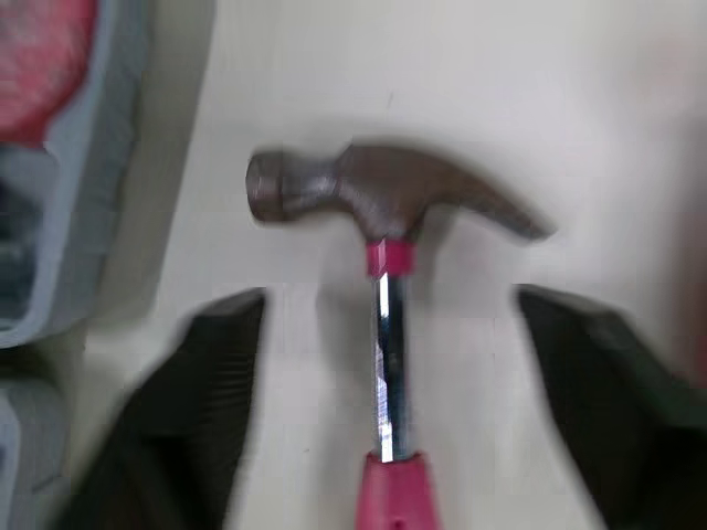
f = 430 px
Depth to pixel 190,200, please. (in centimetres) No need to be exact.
12 cm

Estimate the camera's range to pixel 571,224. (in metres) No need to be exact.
0.11 m

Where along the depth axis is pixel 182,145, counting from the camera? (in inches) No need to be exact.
5 in

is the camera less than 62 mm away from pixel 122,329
No

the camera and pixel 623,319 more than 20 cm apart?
No

